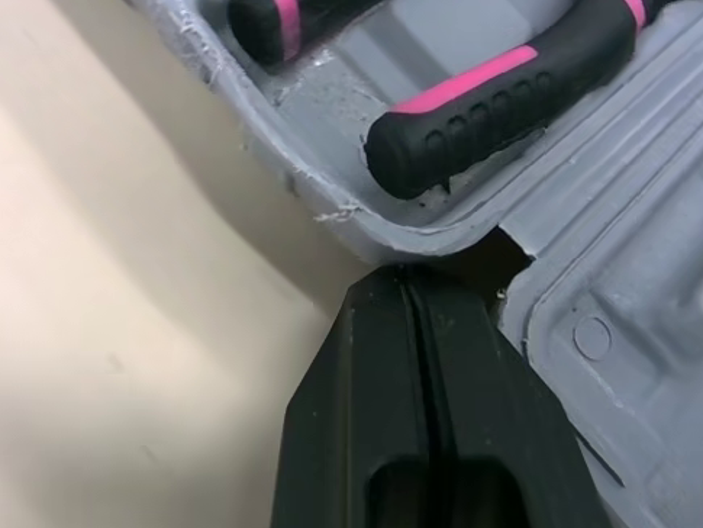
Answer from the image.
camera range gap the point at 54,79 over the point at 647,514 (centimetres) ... 3
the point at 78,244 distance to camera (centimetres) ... 11
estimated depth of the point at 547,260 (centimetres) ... 9
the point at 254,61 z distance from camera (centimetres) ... 10
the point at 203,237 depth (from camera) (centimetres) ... 11
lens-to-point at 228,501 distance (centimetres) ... 9
